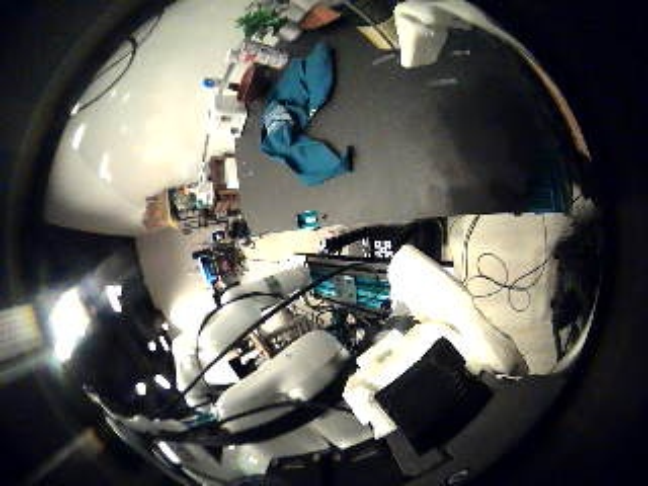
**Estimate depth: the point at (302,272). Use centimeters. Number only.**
59.2

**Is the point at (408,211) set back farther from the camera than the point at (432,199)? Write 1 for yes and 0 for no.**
1

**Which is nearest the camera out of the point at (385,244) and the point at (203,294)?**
point at (385,244)

